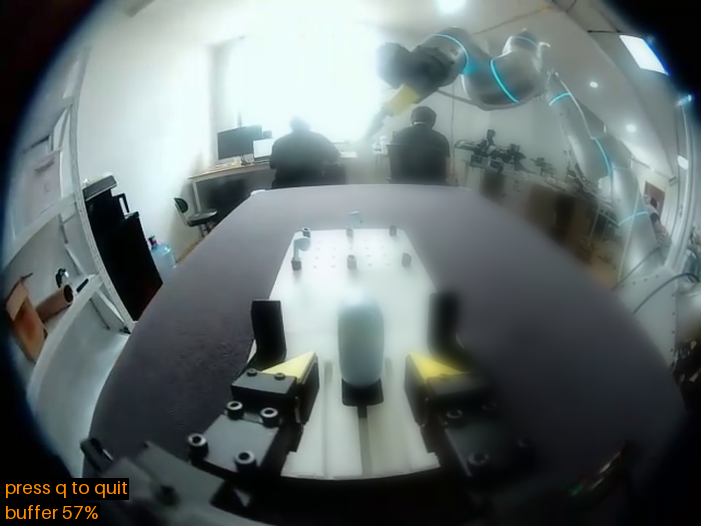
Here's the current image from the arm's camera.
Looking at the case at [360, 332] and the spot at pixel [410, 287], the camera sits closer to the case at [360, 332].
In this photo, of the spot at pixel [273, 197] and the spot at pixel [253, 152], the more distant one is the spot at pixel [253, 152].
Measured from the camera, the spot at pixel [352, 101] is 217.3cm away.
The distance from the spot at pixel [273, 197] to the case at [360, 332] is 54.9cm.
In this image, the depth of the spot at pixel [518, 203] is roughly 143.5cm.
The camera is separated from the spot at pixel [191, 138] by 169.3cm.
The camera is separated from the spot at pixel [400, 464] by 8.6cm.
